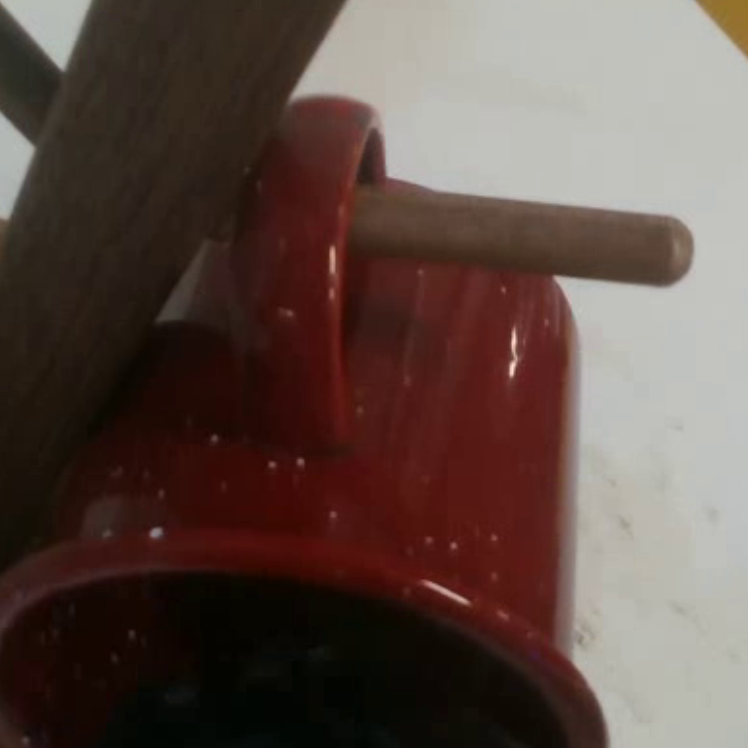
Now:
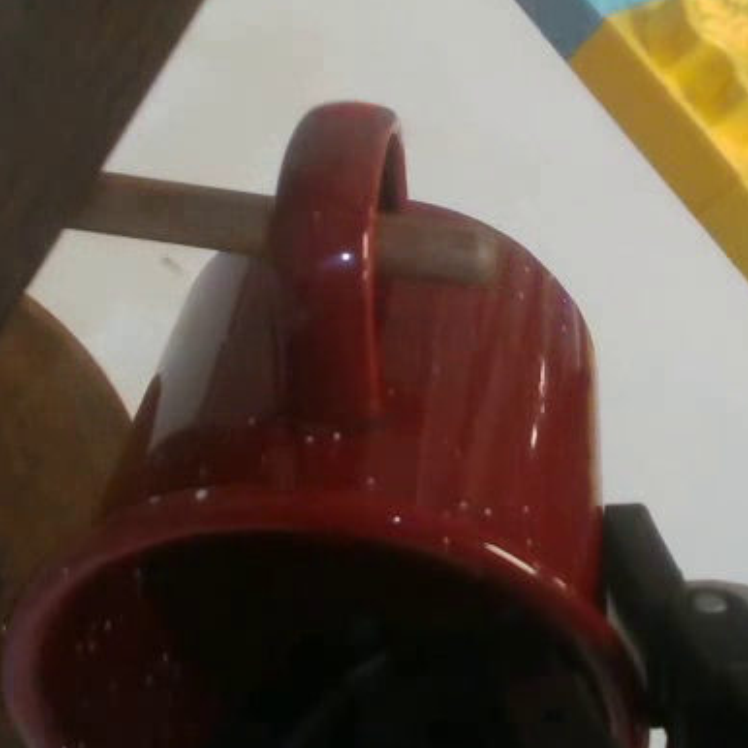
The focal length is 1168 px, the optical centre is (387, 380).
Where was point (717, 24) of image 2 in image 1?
out of view
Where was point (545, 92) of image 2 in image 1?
[686, 37]
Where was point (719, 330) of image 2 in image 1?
out of view
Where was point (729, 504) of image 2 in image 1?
out of view
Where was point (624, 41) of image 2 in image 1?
out of view
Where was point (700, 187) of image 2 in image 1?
out of view
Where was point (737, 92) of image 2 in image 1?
out of view
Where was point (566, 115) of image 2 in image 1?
[710, 61]
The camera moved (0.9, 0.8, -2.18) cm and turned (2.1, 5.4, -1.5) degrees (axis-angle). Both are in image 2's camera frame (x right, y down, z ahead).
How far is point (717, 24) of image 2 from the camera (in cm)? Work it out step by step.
Match in image 1: out of view, so can't triangulate
Depth by eye ~ 115.2 cm
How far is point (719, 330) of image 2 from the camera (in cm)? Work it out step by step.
Match in image 1: out of view, so can't triangulate
Depth by eye ~ 49.5 cm
